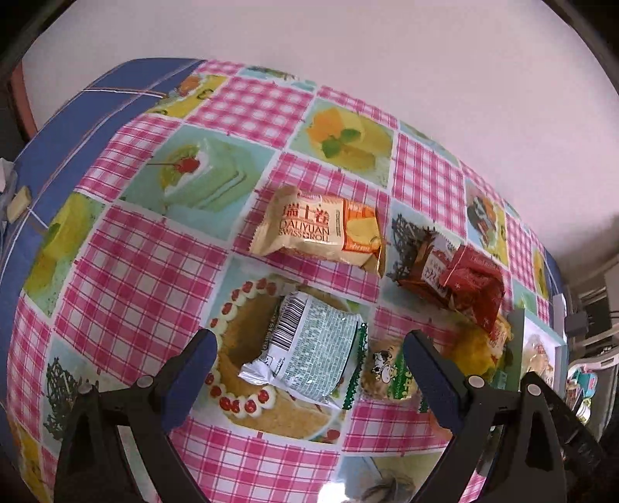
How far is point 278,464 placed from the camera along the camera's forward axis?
122mm

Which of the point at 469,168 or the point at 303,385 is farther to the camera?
the point at 469,168

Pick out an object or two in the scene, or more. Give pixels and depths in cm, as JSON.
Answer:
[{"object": "orange Swiss roll packet", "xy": [321, 232], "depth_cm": 15.6}, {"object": "red packet", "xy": [472, 286], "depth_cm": 16.8}, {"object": "silver-green packet", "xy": [306, 358], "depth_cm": 13.2}]

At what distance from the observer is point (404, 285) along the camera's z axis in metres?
0.190

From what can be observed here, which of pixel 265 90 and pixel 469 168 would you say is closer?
pixel 265 90

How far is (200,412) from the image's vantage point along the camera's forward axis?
0.123 m

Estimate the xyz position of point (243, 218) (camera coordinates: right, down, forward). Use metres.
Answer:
(-0.052, -0.038, 0.184)

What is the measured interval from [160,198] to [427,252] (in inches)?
9.53

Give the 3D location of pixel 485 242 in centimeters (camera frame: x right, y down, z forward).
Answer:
(25.3, -3.3, 27.1)

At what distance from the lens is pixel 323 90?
273 mm

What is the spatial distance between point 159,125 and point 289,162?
162mm

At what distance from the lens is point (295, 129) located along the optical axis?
237mm

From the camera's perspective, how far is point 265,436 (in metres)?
0.129

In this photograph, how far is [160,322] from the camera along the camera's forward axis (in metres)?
0.137

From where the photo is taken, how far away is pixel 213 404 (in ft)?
0.422

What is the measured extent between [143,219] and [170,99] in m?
0.196

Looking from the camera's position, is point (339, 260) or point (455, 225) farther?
point (455, 225)

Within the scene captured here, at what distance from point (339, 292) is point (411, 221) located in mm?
122
